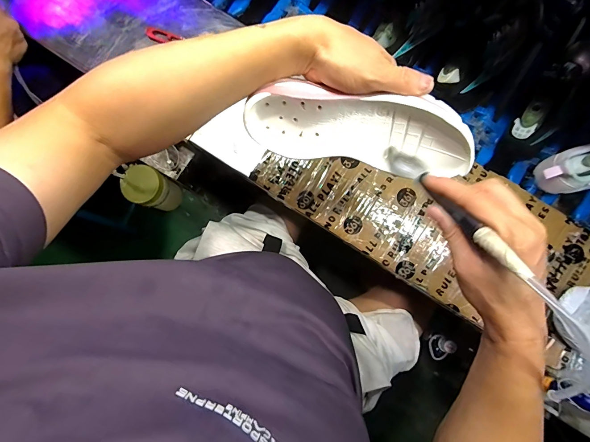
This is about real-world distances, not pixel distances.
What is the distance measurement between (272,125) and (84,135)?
7.03 inches

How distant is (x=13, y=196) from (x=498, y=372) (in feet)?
1.299

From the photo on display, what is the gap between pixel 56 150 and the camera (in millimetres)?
248

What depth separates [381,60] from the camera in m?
0.283

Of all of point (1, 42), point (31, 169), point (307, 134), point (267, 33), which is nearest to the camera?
point (31, 169)

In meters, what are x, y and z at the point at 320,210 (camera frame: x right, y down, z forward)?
(0.044, -0.019, 0.540)

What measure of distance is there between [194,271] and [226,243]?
0.277 metres

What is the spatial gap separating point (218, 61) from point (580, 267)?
645 mm

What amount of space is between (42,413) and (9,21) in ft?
2.178

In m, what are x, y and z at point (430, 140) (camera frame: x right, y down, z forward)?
(0.141, -0.084, 0.327)

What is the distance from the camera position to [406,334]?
0.617 m

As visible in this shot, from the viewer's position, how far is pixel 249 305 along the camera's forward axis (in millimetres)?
317

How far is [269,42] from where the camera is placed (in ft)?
0.911

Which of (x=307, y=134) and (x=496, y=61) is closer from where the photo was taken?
(x=307, y=134)

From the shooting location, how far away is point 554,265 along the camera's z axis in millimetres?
530

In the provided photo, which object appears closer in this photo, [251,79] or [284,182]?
[251,79]

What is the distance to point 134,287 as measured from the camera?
24.6 centimetres

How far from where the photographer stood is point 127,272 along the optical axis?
0.248 meters

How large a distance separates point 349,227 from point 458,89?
0.320 m

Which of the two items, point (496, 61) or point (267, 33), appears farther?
point (496, 61)

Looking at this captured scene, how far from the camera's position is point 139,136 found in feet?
0.981

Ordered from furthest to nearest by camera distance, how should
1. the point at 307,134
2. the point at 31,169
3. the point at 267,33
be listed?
1. the point at 307,134
2. the point at 267,33
3. the point at 31,169

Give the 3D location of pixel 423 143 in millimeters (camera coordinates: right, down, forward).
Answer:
(137, -82, 333)
